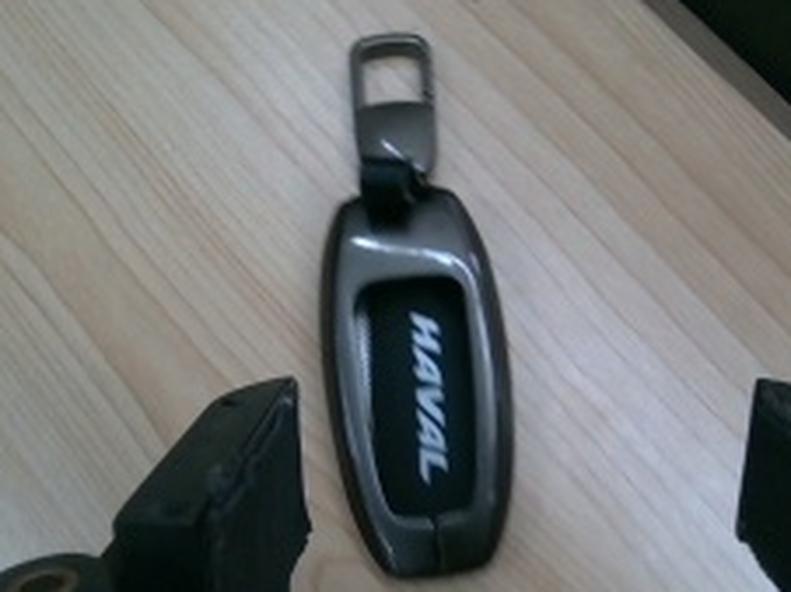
Give your best guess for how wide the glossy dark car key fob is.
Options: 1.1 centimetres | 2.1 centimetres | 0.6 centimetres | 3.8 centimetres
3.8 centimetres
Checking: how far is the glossy dark car key fob from my camera right now?
Options: 30.3 centimetres | 16.9 centimetres
16.9 centimetres
